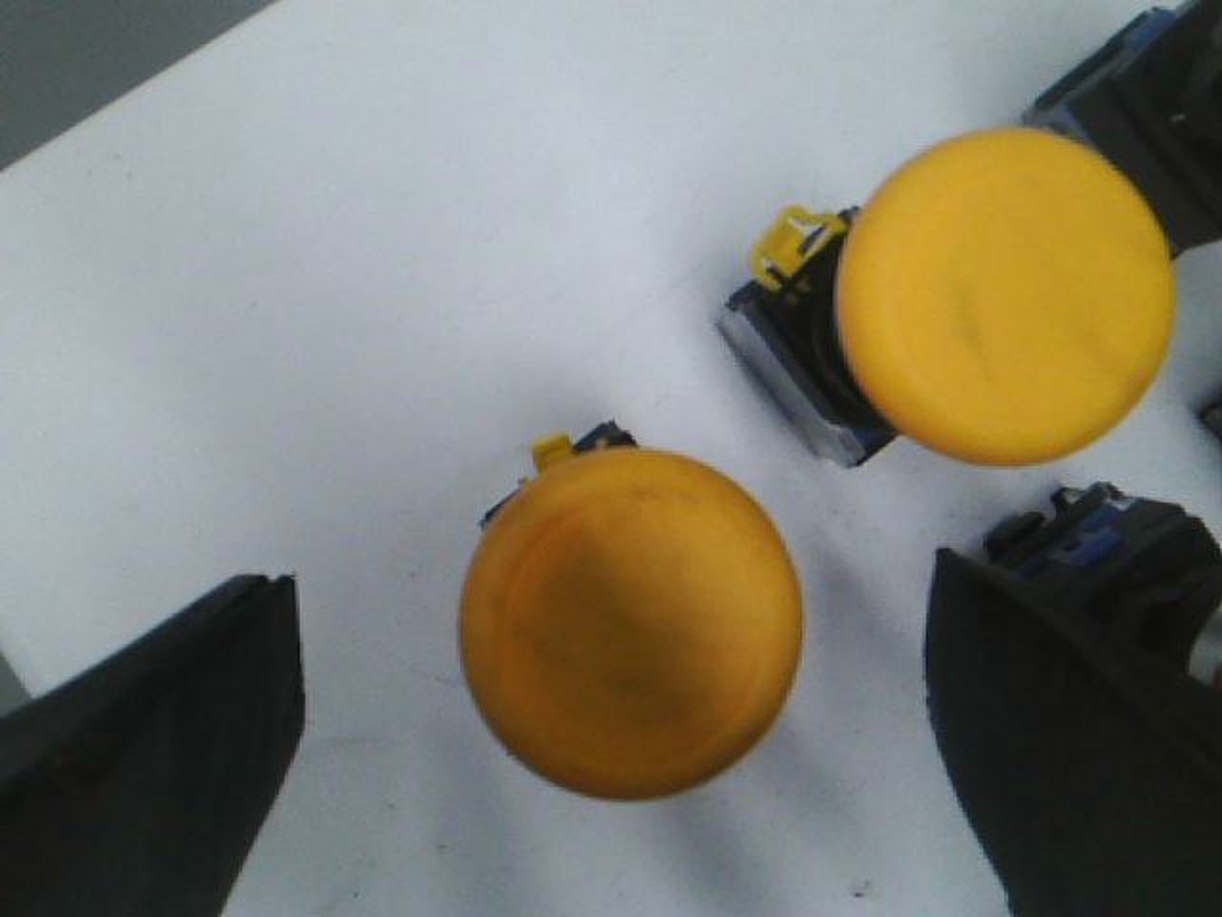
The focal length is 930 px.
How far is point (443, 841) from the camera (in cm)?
17.3
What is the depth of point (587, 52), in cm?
17.7
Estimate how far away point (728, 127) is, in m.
0.179
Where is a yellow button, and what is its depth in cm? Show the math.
Pixel: (1007, 285)
Opposite edges: (1005, 128), (1005, 463)
Apparent span = 463 - 128 = 335 px
Physical span ≈ 3.8 cm
Distance = focal length × physical span / apparent span = 930 × 3.8 / 335 = 10.5 cm
